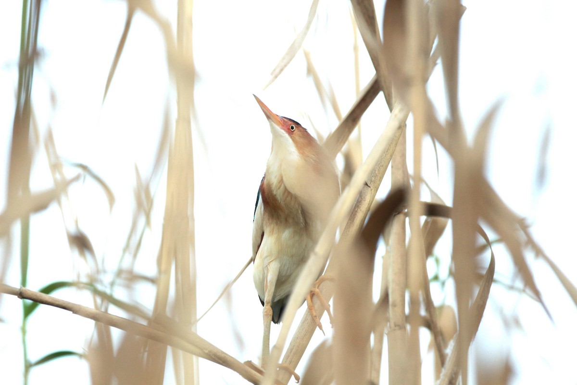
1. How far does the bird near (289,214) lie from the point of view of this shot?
It's 67.3 centimeters away.
